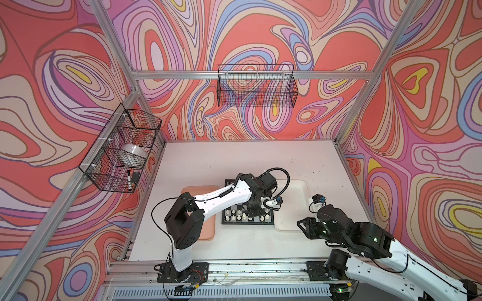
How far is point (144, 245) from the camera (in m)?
0.822
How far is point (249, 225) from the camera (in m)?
0.875
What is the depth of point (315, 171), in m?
1.084
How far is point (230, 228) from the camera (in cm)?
86.7
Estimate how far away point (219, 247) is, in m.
0.845
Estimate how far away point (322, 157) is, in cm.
115.4
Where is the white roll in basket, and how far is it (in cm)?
(132, 155), 71.1 cm
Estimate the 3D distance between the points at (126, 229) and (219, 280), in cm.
50.6
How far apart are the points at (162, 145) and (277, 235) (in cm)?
93.0
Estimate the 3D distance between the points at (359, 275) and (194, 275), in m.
0.594
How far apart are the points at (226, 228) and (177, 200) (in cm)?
44.1
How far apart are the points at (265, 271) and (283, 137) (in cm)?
81.5
